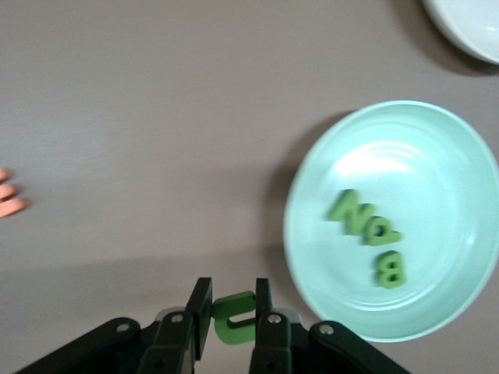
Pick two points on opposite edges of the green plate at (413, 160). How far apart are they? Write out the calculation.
Actual size ≈ 19.5 cm
Opposite edges: (391, 101), (391, 341)
Apparent size = 341 - 101 = 240 px
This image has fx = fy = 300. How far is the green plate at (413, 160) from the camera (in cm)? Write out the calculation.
Distance = focal length * actual size / apparent size = 300 * 19.5 / 240 = 24.4 cm
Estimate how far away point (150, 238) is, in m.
0.234
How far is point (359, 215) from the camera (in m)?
0.255
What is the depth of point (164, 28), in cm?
22.5
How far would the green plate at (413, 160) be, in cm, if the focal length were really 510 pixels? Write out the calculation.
Distance = focal length * actual size / apparent size = 510 * 19.5 / 240 = 41.4 cm
